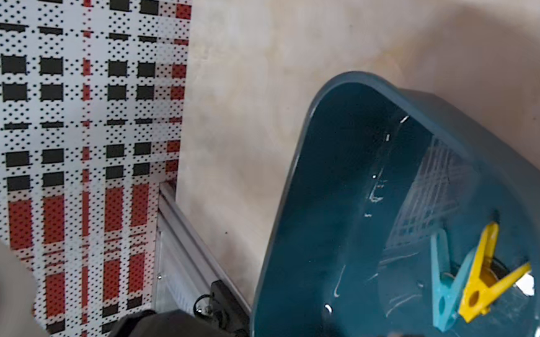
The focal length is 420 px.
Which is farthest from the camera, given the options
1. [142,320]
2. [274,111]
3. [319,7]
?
[274,111]

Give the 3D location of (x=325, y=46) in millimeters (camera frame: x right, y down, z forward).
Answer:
(46, -92, 330)

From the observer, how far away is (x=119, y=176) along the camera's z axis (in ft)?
2.188

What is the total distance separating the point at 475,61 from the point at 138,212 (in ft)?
1.925

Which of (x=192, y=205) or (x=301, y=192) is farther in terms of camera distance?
(x=192, y=205)

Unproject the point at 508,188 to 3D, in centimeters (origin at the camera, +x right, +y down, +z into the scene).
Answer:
(9.0, 0.8, 14.2)

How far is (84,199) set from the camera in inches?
25.85

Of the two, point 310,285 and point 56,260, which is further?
point 56,260

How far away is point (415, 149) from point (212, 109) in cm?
31.0

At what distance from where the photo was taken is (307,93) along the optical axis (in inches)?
14.04

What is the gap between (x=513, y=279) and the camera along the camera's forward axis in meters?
0.195

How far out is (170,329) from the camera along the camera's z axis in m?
0.170

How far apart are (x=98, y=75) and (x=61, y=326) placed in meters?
0.353

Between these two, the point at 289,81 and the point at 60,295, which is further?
the point at 60,295

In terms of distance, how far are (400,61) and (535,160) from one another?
4.30 inches

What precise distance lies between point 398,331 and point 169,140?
479 millimetres

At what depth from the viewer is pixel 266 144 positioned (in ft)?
1.393

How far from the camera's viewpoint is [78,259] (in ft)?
2.268

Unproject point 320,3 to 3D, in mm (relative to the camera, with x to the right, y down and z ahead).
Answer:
(42, -125, 330)

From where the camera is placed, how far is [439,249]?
0.779 ft

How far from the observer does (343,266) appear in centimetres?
32.9

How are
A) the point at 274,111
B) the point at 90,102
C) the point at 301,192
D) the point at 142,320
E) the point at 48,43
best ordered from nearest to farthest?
the point at 142,320
the point at 301,192
the point at 274,111
the point at 48,43
the point at 90,102

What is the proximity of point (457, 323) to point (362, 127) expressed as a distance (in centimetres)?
12.8
